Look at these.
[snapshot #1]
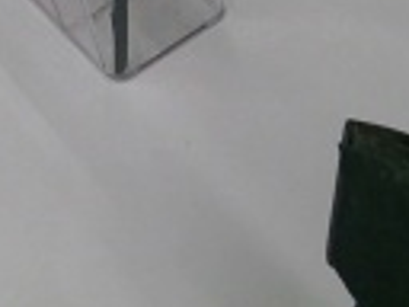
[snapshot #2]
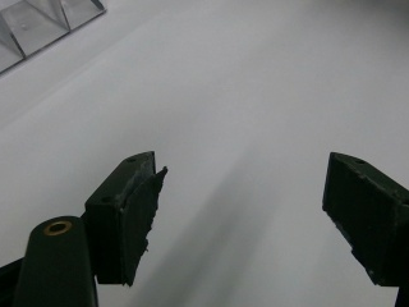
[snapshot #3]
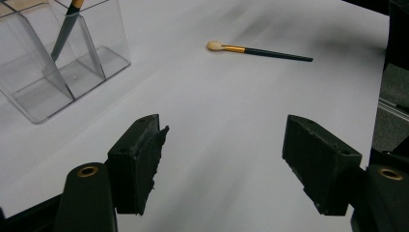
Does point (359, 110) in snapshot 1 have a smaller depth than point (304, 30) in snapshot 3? Yes.
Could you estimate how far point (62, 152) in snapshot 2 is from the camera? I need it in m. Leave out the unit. 0.183
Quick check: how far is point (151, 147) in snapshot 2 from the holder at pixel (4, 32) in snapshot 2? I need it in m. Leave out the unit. 0.127
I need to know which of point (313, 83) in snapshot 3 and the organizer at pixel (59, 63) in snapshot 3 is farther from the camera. point (313, 83) in snapshot 3
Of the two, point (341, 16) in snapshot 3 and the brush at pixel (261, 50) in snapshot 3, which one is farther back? point (341, 16) in snapshot 3
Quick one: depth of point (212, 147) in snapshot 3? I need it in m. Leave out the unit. 0.215
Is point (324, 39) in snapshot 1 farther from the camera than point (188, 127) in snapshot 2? Yes.
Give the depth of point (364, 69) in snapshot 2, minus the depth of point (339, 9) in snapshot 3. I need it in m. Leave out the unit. -0.177
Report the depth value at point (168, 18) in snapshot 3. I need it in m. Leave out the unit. 0.345
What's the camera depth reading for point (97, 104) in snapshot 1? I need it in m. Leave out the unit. 0.278
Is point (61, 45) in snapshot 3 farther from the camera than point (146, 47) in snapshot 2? No.
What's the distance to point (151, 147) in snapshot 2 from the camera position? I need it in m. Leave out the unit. 0.192
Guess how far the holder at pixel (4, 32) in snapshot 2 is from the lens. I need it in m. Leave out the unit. 0.195
